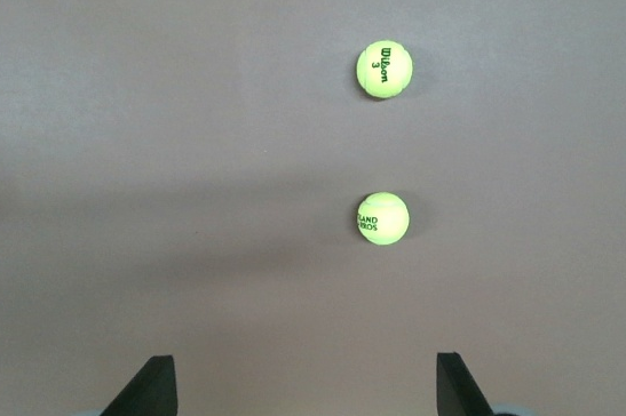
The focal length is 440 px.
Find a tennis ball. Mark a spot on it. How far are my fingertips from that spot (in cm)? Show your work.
Where the fingertips would meet: pixel (306, 361), depth ≈ 16.4 cm
Tennis ball: pixel (385, 62), depth ≈ 51.5 cm
Ahead = object depth - fingertip depth = 51.5 - 16.4 = 35.1 cm
Right of the fingertips ≈ 6.8 cm
Down from the fingertips ≈ -22.1 cm
Distance = sqrt(ahead^2 + right^2 + down^2) = sqrt(35.1^2 + 6.8^2 + (-22.1)^2) = 42.0 cm
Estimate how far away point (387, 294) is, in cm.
64.1
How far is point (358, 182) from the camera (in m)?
0.606
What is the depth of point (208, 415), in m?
0.685
